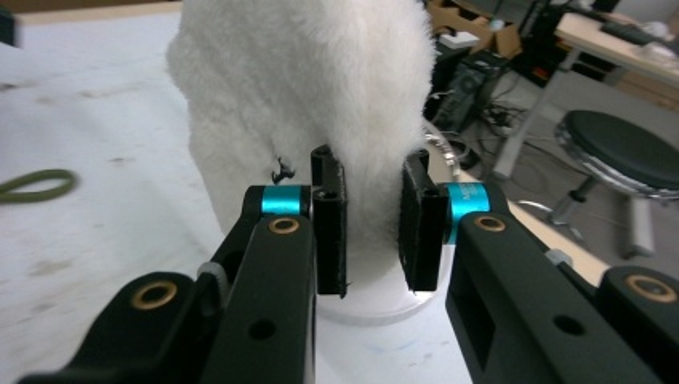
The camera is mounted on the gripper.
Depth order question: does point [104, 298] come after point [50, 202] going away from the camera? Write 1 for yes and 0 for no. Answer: 0
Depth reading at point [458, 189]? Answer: 91 mm.
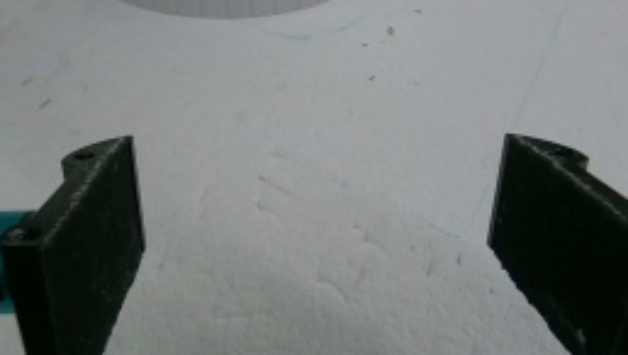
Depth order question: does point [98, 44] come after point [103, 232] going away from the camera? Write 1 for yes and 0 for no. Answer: 1
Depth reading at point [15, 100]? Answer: 181 mm.
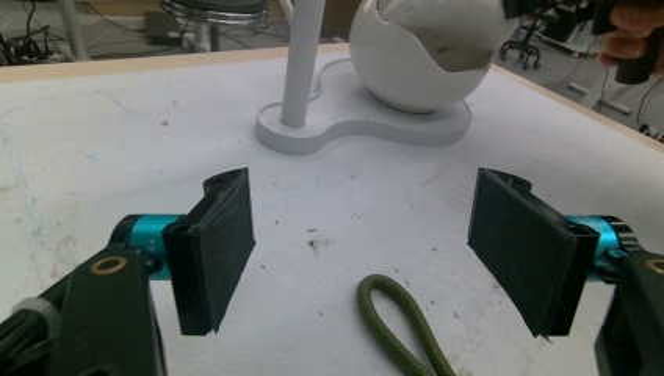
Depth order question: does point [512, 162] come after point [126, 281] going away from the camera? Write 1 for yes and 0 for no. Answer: 1
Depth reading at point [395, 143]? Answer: 315 mm.
